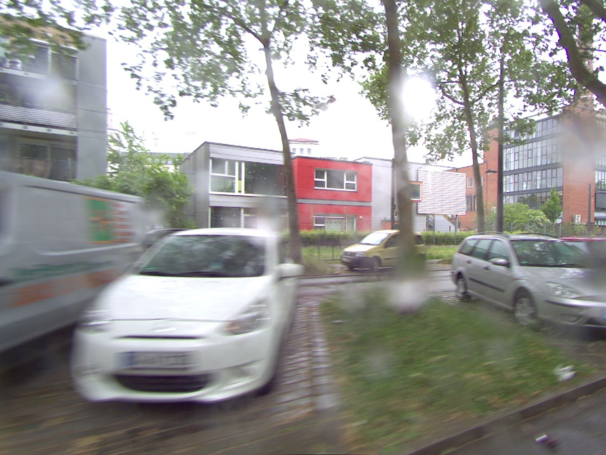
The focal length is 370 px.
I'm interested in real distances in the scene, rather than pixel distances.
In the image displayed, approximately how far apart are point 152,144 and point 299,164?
1472 centimetres

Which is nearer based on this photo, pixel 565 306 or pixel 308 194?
pixel 565 306

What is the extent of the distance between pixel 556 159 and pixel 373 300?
178 ft

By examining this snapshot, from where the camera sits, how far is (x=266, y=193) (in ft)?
99.8

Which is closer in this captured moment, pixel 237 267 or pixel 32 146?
pixel 237 267

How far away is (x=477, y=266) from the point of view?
7.31 m

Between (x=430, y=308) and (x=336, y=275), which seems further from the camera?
(x=336, y=275)

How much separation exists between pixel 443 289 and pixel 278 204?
21691 millimetres

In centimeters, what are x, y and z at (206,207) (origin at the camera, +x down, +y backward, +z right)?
(-139, -2823, -713)

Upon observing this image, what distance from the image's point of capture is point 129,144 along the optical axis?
109 ft

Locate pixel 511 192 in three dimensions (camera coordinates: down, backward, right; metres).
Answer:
(-5.16, -55.08, 31.74)

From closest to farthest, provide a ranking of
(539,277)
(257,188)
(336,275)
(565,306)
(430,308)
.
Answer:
(565,306)
(539,277)
(430,308)
(336,275)
(257,188)

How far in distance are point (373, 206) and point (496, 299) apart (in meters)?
26.7

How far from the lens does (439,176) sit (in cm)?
3565

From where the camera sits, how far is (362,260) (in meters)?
13.3

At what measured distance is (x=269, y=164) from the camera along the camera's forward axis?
30607 mm

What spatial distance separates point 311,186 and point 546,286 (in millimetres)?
25210

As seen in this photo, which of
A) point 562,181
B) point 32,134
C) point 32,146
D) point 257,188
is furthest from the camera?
point 562,181

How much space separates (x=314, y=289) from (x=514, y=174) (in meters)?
58.0

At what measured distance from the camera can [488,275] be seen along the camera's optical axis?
22.0 feet

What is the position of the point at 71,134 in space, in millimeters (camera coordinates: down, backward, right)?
(-5316, -23097, -13750)

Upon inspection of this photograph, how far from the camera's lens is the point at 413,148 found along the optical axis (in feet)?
18.4

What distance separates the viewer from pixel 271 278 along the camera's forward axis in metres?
3.95
